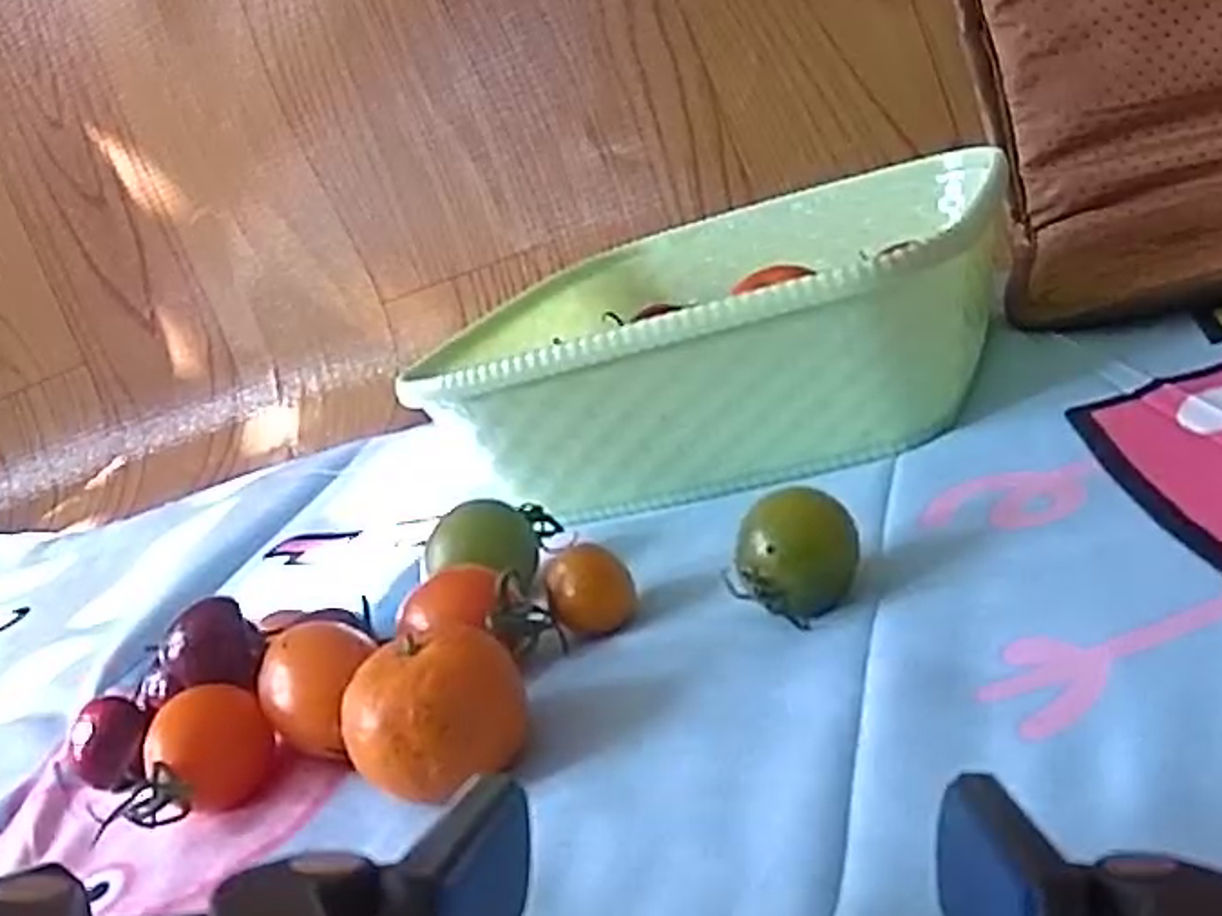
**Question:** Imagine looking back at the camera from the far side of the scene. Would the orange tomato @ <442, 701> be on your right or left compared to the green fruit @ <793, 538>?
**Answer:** Right.

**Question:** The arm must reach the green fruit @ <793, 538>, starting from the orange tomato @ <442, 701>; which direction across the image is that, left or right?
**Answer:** Right.

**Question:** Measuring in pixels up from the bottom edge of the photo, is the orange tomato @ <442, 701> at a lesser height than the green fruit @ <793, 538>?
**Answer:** Yes.

